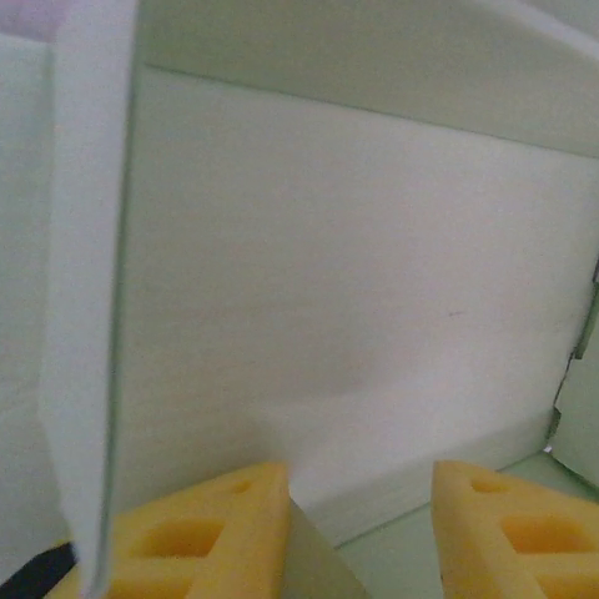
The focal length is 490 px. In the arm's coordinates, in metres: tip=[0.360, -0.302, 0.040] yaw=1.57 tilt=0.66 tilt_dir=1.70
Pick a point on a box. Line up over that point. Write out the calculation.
Box: at (311, 265)
Where the gripper would land: (314, 444)
Error right in the picture ≈ 0.001 m
Error up in the picture ≈ 0.040 m
Picture right, in the arm's axes = (cos(yaw), sin(yaw)) = (cos(1.57), sin(1.57)) = (0.001, 1.000)
Picture up, in the arm's axes = (-sin(yaw), cos(yaw)) = (-1.000, 0.001)
Move = error right × picture right + error up × picture up = 0.001 × (0.001, 1.000) + 0.040 × (-1.000, 0.001) = (-0.040, 0.001) m
Goal = tip + move = (0.360, -0.302) + (-0.040, 0.001) = (0.320, -0.301) m
Distance to move = √((-0.040)² + 0.001²) = 0.040 m
Lined up to begin with (within 0.02 m)? 0.040 ≥ 0.02, so no
